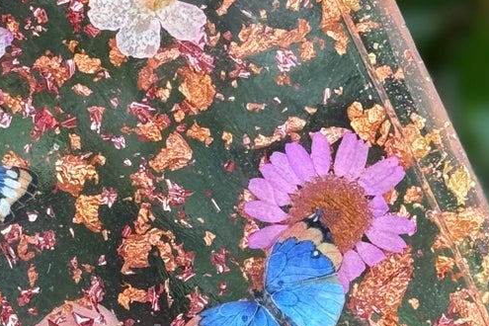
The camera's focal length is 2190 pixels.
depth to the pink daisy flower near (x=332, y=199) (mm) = 340
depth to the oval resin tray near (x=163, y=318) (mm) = 348
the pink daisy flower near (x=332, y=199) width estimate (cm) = 2.5
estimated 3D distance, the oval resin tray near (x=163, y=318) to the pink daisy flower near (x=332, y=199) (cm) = 3.3
